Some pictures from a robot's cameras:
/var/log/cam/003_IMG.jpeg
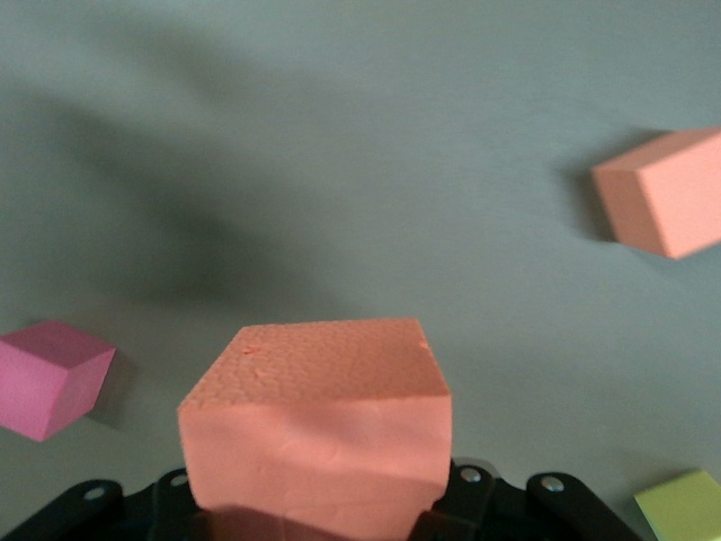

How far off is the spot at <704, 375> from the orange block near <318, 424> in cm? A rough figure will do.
37
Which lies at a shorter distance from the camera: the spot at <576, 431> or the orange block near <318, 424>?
orange block near <318, 424>
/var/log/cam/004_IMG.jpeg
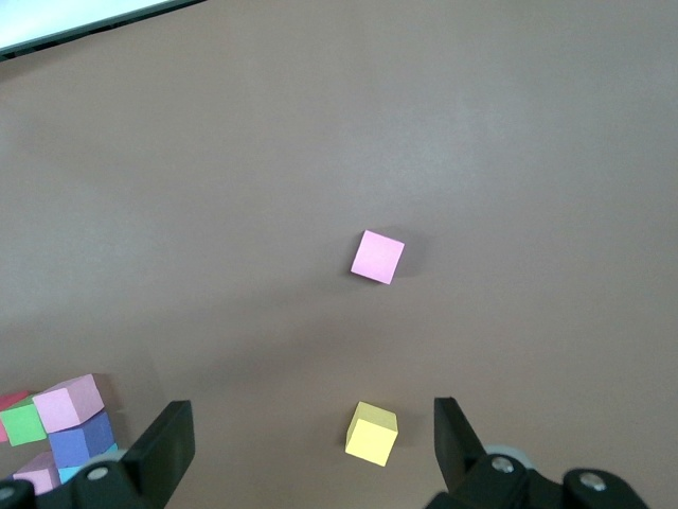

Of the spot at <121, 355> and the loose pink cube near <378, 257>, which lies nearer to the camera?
loose pink cube near <378, 257>
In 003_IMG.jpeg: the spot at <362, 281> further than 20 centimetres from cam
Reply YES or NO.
YES
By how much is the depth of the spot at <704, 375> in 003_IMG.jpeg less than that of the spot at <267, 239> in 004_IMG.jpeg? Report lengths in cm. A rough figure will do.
32
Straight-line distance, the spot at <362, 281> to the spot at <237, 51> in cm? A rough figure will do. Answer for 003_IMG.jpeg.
19
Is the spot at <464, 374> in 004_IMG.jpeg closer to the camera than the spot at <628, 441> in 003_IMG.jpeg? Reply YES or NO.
NO
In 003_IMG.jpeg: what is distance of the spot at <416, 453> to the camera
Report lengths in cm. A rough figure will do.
10
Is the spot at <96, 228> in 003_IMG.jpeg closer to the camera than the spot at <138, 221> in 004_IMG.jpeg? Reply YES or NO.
YES
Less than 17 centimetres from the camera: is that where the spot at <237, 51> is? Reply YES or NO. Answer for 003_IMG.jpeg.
NO
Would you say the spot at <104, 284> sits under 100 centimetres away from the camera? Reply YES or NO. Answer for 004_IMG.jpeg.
YES
